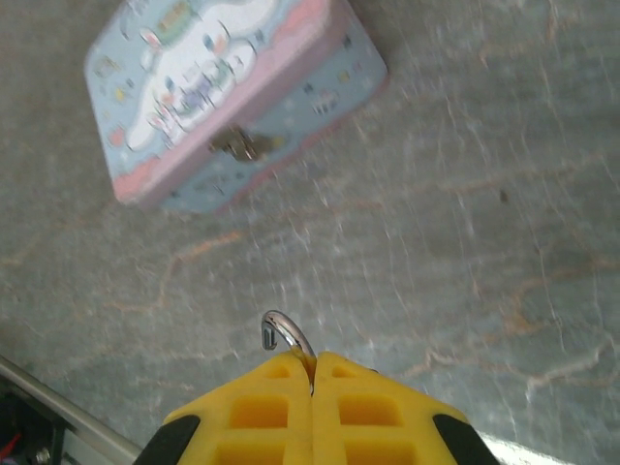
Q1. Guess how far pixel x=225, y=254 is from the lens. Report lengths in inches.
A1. About 11.3 in from the camera.

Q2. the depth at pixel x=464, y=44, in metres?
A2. Roughly 0.204 m.

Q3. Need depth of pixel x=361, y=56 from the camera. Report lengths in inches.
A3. The depth is 7.7 in.

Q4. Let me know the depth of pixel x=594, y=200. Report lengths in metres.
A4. It's roughly 0.168 m from the lens.

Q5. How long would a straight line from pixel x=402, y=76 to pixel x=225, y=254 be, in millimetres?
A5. I get 174 mm.

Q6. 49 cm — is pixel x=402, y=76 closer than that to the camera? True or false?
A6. True

